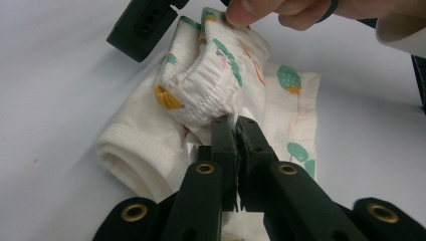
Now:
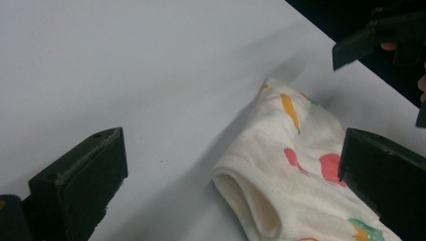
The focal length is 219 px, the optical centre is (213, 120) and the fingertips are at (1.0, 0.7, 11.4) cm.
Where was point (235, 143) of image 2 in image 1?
[118, 110]
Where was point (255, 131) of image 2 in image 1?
[144, 88]
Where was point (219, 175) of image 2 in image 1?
[103, 156]
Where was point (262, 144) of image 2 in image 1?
[151, 100]
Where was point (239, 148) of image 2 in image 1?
[120, 113]
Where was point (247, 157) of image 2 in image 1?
[128, 120]
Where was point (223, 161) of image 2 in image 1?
[102, 135]
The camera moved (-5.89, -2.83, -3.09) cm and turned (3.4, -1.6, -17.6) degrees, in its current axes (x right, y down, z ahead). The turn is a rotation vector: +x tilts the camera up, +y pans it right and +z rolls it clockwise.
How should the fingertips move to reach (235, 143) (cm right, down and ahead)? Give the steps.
In image 1: (118, 110)
Lens distortion: small
With the camera's turn undone = (118, 110) rotated by (-3.4, 1.6, 17.6) degrees = (131, 96)
Shift in x = 131 − 235 = -104 px
Pixels from centre = 131 − 213 = -82 px
Depth = (focal length × move right − pixels from centre × move ahead) / shift = (219 × (-5.89) − (-82) × (-3.09)) / (-104) = (-1289.91 − 253.38) / (-104) = -1543.29 / (-104) = 14.8 cm
Right of the camera = (x − centre x) × depth / focal length = (235 − 213) × 14.8 / 219 = 1.5 cm
Down from the camera = (y − centre y) × depth / focal length = (143 − 120) × 14.8 / 219 = 1.6 cm
From the fingertips = (right, down, depth) − fingertips = (1.5, 1.6, 14.8) − (1.0, 0.7, 11.4) = (0.5, 0.9, 3.4) cm
Between the fingers? no
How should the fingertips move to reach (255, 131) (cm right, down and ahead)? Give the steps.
In image 1: (144, 88)
Lens distortion: small
With the camera's turn undone = (144, 88) rotated by (-3.4, 1.6, 17.6) degrees = (162, 83)
Shift in x = 162 − 255 = -93 px
Pixels from centre = 162 − 213 = -51 px
Depth = (focal length × move right − pixels from centre × move ahead) / shift = (219 × (-5.89) − (-51) × (-3.09)) / (-93) = (-1289.91 − 157.59) / (-93) = -1447.5 / (-93) = 15.6 cm
Right of the camera = (x − centre x) × depth / focal length = (255 − 213) × 15.6 / 219 = 3.0 cm
Down from the camera = (y − centre y) × depth / focal length = (131 − 120) × 15.6 / 219 = 0.8 cm
From the fingertips = (right, down, depth) − fingertips = (3.0, 0.8, 15.6) − (1.0, 0.7, 11.4) = (2.0, 0.1, 4.2) cm
Between the fingers? no
